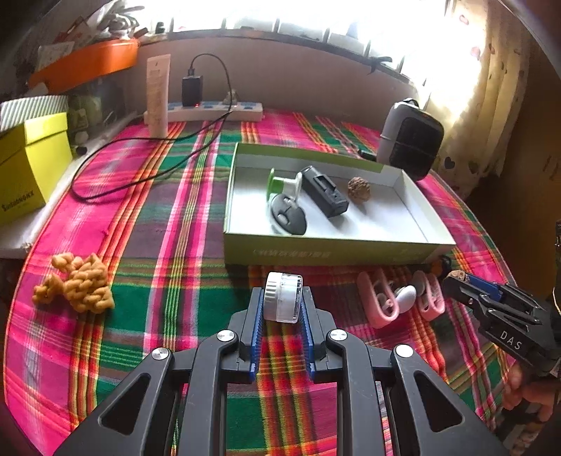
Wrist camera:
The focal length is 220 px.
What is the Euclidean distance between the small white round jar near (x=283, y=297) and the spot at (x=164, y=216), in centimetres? about 14.5 centimetres
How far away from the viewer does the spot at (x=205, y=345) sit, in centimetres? about 7.1 centimetres
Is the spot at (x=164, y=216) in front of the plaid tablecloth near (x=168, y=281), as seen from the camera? no
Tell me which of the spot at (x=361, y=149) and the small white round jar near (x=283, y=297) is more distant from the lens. the spot at (x=361, y=149)
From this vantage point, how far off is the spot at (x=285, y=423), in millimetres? about 94 millimetres
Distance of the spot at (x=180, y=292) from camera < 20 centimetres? yes
